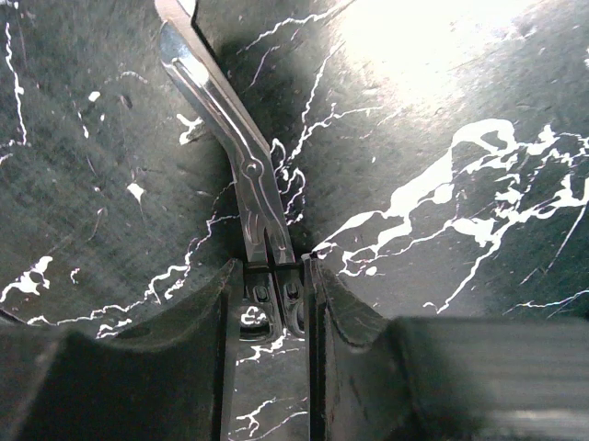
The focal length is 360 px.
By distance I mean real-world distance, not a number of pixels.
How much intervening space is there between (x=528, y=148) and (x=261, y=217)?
0.097 metres

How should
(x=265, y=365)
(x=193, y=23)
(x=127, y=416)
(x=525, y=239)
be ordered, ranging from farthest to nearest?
(x=265, y=365) > (x=525, y=239) > (x=193, y=23) > (x=127, y=416)

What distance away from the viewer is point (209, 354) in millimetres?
71

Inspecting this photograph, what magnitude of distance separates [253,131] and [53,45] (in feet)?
0.205

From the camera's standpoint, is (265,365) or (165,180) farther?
(265,365)

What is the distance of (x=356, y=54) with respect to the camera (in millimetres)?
107

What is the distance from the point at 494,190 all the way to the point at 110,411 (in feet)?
0.451

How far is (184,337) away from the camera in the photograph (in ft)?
0.218

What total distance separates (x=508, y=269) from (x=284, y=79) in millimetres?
123

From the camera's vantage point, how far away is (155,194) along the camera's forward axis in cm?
13.2

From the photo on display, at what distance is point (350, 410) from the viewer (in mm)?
58

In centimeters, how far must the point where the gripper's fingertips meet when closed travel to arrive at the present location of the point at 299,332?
4.1

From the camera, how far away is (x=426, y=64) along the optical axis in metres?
0.109

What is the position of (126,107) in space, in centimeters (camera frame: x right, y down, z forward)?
(-5.4, -3.7, 11.4)

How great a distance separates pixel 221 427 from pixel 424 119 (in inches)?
4.23

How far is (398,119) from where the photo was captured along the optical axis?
4.66 inches

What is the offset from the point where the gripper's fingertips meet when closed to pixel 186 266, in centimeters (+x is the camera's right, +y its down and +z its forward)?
(-3.7, 0.1, 0.2)

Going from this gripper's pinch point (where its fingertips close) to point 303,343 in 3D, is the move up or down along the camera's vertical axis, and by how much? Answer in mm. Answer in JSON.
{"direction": "down", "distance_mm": 42}

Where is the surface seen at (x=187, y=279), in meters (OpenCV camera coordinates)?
(-0.046, 0.024, 0.155)

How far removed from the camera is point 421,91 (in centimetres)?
11.4

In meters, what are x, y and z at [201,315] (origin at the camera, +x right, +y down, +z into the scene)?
(-0.022, 0.021, 0.084)

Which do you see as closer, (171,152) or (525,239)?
(171,152)

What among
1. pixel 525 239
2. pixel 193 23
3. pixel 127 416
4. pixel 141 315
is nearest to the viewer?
pixel 127 416

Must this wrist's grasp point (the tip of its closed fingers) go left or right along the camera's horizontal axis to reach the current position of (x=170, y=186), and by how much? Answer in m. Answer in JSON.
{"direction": "left", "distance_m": 0.037}

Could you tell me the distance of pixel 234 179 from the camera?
0.421 feet

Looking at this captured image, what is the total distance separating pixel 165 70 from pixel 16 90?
4.8 cm

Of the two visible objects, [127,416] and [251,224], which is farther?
[251,224]
